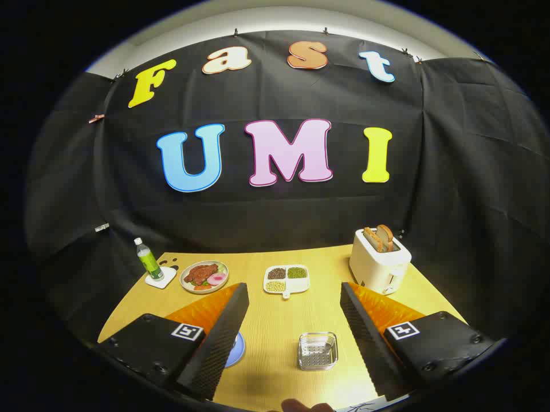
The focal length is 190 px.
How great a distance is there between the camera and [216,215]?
2.724ft

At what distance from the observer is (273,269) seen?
663 millimetres

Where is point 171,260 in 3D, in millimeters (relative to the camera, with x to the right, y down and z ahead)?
(-538, 306, 814)

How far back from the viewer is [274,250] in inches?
34.95

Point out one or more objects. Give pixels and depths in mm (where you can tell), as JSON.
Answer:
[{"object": "wire cutlery holder", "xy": [318, 350]}, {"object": "white toaster", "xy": [380, 264], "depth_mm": 386}, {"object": "blue plate", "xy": [235, 350]}, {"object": "green bottle", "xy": [147, 261], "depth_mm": 594}]

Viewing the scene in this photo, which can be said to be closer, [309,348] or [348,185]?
[309,348]

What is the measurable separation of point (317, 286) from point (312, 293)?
41 millimetres

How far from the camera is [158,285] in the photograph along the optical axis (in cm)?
59.3

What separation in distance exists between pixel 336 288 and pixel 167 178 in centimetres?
86.9

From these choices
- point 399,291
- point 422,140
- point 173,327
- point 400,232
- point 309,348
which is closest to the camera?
point 173,327

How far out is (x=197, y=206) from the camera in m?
0.82

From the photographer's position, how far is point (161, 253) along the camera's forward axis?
2.963 ft

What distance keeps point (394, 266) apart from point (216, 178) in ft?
2.44

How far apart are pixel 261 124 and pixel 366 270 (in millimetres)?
717

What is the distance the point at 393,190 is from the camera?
801mm

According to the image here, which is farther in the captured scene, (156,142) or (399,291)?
(156,142)

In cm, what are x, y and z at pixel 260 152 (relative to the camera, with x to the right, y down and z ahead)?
(-6.2, -25.3, 74.7)

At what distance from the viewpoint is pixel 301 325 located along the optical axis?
1.287 feet
